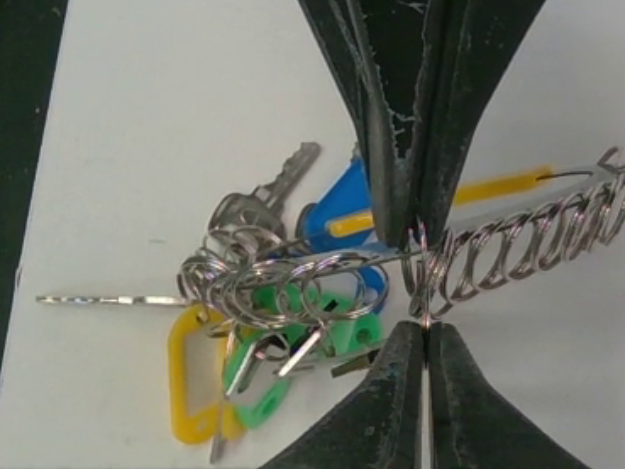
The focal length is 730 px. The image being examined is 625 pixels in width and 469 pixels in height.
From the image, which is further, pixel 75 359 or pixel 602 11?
pixel 602 11

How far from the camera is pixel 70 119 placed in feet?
0.858

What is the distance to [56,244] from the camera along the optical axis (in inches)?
9.86

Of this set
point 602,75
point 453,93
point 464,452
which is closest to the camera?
point 464,452

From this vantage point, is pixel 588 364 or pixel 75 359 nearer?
pixel 75 359

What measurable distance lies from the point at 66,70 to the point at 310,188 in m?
0.091

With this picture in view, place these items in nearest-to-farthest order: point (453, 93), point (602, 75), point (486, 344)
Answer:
point (453, 93), point (486, 344), point (602, 75)

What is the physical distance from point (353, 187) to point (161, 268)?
7.3 centimetres

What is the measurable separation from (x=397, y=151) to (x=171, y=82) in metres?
0.149

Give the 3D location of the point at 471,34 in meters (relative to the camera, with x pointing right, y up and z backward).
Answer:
(0.028, 0.035, -0.125)

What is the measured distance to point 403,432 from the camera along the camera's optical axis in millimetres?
89

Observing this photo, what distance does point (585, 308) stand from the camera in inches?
11.46

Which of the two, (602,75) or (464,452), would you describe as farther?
(602,75)

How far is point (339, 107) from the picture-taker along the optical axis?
28.5cm

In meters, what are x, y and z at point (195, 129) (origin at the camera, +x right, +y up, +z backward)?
(-0.040, 0.037, -0.270)

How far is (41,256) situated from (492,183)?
168 mm

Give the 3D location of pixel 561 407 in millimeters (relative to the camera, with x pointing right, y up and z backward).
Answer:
(99, -69, -278)

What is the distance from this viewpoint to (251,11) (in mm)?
287

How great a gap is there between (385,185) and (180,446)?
13.4 centimetres

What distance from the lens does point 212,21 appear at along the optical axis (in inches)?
11.10

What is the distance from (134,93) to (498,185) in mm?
143

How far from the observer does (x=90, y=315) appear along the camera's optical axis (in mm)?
248

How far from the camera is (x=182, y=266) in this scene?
0.256 metres
